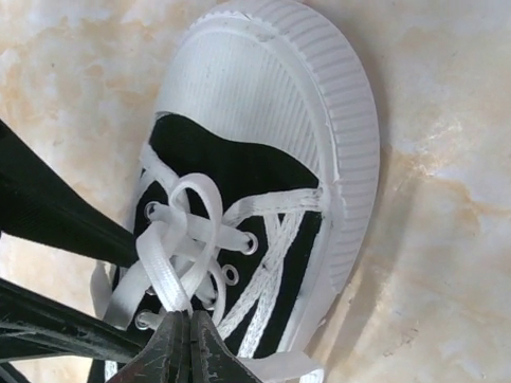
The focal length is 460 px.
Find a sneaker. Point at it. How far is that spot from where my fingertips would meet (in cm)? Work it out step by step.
Where the fingertips would meet: pixel (189, 320), depth ≈ 14.9 cm
Sneaker: pixel (249, 221), depth ≈ 17.0 cm
Ahead = object depth - fingertip depth = 17.0 - 14.9 = 2.1 cm
Right of the fingertips ≈ 2.2 cm
Down from the fingertips ≈ -3.4 cm
Straight-line distance = sqrt(ahead^2 + right^2 + down^2) = sqrt(2.1^2 + 2.2^2 + (-3.4)^2) = 4.6 cm
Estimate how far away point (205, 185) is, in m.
0.167
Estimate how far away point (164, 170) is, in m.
0.183
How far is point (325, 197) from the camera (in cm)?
15.8
